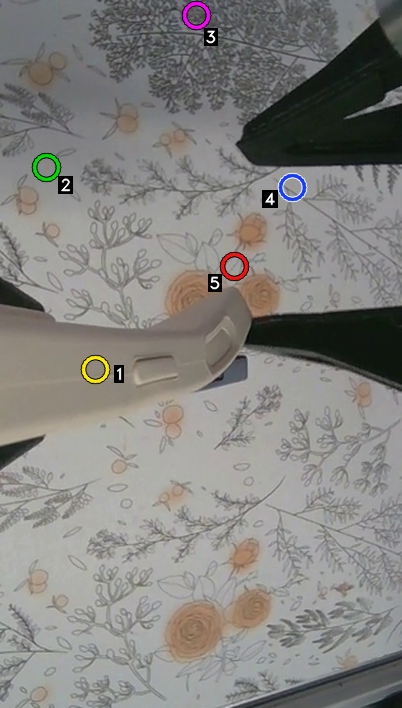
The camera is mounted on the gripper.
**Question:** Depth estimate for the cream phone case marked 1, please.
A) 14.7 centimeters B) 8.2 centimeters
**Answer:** B

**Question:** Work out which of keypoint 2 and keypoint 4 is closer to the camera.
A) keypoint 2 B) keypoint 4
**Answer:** A

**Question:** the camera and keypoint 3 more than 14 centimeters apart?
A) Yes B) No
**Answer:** A

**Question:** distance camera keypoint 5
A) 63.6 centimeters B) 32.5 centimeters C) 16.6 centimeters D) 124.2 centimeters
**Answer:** B

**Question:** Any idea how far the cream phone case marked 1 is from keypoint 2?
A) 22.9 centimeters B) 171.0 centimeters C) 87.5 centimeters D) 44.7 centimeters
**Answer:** A

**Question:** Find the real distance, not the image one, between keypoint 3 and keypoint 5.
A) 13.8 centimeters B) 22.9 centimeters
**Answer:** A

